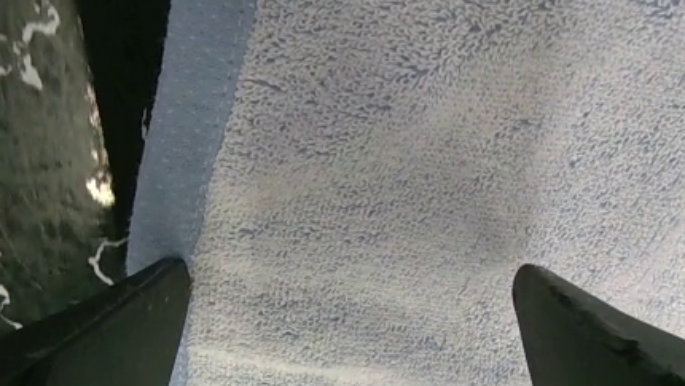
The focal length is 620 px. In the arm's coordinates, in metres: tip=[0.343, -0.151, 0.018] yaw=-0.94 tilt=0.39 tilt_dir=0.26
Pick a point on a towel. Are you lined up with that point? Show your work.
Towel: at (446, 72)
Where the gripper would land: (345, 266)
Error right in the image ≈ 0.022 m
Error up in the image ≈ 0.048 m
Image right, in the arm's axes = (cos(yaw), sin(yaw)) = (cos(-0.94), sin(-0.94)) = (0.590, -0.808)
Image up, in the arm's axes = (-sin(yaw), cos(yaw)) = (0.808, 0.590)
Move = error right × image right + error up × image up = 0.022 × (0.590, -0.808) + 0.048 × (0.808, 0.590) = (0.052, 0.011) m
Goal = tip + move = (0.343, -0.151) + (0.052, 0.011) = (0.395, -0.140) m
Distance to move = √(0.052² + 0.011²) = 0.053 m
Lined up (within 0.02 m)? 0.053 ≥ 0.02, so no
